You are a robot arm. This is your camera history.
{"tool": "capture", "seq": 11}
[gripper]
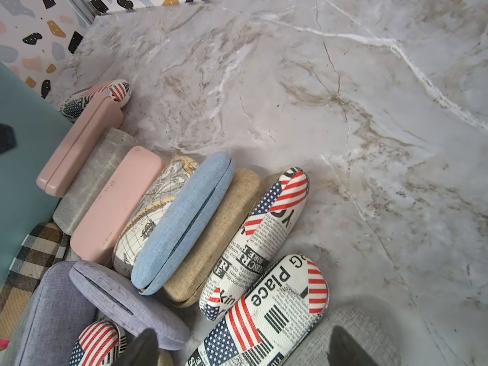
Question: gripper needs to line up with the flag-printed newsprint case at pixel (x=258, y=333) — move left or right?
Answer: right

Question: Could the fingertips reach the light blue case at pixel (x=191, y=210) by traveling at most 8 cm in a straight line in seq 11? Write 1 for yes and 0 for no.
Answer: 0

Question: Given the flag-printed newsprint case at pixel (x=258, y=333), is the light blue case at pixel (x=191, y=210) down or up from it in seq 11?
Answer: up

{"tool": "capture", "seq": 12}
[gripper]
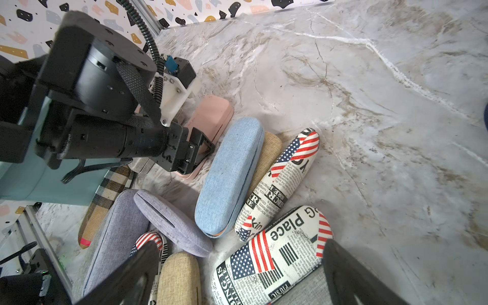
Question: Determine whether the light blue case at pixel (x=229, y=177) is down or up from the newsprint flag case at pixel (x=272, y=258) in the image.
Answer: up

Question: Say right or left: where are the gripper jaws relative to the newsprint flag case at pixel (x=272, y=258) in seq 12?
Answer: left

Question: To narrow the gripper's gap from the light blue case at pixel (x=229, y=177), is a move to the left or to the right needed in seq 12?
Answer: left

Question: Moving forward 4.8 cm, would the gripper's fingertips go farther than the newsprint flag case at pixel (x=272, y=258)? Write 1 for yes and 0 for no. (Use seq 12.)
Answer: 0

